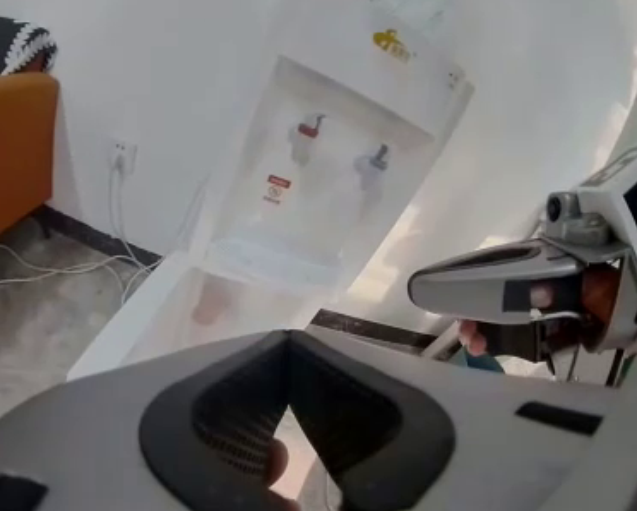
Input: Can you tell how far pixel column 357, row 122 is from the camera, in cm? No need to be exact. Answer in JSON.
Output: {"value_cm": 33}
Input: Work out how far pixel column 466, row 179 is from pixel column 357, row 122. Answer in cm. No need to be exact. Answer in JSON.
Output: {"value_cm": 53}
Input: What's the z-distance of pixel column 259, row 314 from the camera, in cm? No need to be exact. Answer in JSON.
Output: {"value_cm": 67}
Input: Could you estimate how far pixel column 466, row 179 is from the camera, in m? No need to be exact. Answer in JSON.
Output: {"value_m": 0.70}
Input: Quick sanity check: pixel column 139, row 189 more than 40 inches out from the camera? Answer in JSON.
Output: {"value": false}
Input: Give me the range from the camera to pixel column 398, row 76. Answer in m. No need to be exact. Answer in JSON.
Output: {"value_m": 0.27}
